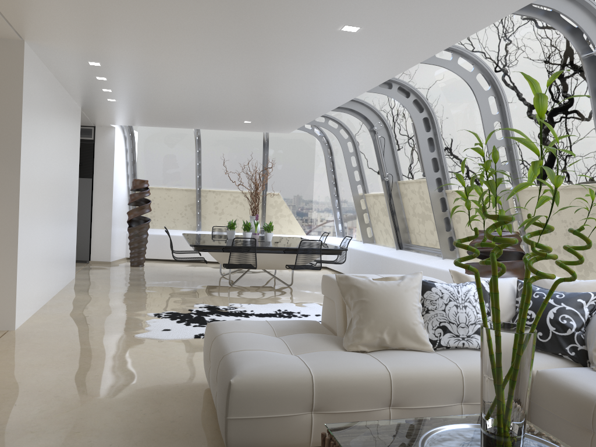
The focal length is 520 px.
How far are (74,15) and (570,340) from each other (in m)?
4.53

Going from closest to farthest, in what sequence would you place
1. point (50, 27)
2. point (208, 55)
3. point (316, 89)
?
1. point (50, 27)
2. point (208, 55)
3. point (316, 89)

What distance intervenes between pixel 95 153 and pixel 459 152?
7557mm

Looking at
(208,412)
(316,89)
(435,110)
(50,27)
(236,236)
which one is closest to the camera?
(208,412)

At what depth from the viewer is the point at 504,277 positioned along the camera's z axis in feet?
16.4

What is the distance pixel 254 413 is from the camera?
8.80 ft

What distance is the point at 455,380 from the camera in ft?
9.84

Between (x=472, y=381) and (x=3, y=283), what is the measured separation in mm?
4522

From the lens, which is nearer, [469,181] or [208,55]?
[208,55]

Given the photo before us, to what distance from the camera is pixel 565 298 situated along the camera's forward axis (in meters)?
3.44

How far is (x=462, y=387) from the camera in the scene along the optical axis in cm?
301

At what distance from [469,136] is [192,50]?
3.70m

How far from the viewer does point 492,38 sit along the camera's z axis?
5.32m

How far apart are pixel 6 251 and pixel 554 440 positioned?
5032 millimetres

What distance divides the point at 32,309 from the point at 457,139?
18.8ft

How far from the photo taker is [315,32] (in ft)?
14.8

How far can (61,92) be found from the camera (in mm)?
7068

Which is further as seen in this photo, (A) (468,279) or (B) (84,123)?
(B) (84,123)

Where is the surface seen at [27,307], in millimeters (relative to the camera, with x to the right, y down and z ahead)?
(-2967, 921, 5652)

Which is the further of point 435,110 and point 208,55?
point 435,110

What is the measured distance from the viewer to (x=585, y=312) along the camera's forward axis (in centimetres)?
337

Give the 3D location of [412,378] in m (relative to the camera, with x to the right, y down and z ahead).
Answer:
(0.65, 0.88, 2.93)

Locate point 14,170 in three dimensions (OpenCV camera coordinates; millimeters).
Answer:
(-2832, -531, 5151)
